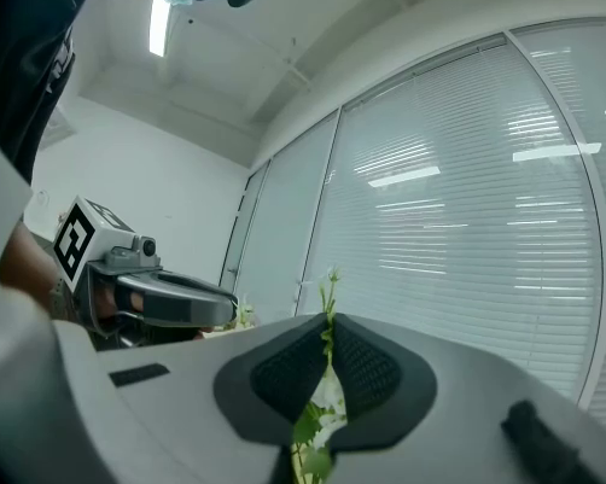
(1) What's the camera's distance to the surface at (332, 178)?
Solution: around 981 millimeters
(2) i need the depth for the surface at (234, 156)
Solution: around 2726 millimeters
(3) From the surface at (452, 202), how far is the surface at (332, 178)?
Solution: around 661 millimeters
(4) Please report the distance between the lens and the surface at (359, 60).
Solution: around 1068 millimeters
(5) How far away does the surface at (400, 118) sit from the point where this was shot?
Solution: around 668 millimeters
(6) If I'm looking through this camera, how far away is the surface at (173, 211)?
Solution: around 2320 millimeters
